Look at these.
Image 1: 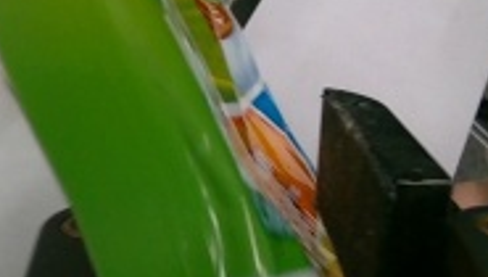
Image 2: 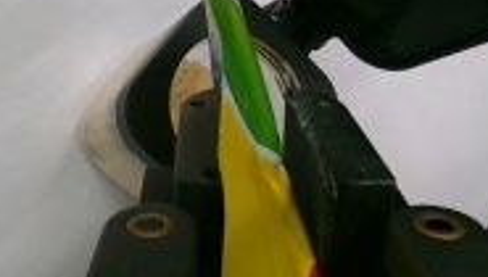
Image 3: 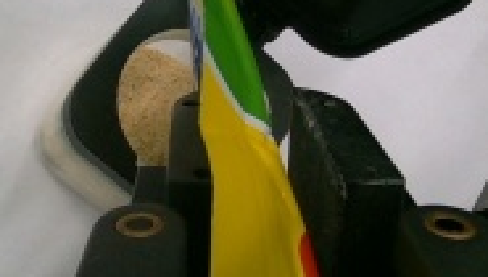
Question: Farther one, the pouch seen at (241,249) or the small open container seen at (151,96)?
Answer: small open container

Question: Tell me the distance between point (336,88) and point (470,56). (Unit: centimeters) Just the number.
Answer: 11.8

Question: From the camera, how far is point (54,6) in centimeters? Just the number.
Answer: 26.7

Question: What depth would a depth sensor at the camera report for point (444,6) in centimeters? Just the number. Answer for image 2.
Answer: 19.3

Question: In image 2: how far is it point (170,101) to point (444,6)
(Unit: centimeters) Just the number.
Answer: 9.8

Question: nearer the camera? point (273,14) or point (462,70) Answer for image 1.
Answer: point (273,14)

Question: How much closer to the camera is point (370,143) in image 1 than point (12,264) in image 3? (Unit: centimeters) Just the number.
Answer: 15.7

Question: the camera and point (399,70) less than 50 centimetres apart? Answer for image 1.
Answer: yes

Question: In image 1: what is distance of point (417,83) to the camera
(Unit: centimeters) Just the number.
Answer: 37.2

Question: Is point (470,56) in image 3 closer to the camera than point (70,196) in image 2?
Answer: no

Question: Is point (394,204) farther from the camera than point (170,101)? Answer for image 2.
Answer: no

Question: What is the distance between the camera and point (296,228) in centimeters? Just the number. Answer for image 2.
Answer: 9.0

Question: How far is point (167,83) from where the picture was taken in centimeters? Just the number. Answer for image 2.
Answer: 20.3

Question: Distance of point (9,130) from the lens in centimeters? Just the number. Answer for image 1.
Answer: 23.4

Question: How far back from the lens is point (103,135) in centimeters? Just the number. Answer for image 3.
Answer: 19.1

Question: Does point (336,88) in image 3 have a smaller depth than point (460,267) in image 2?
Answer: no

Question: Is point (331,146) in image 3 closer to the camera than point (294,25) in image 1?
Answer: yes

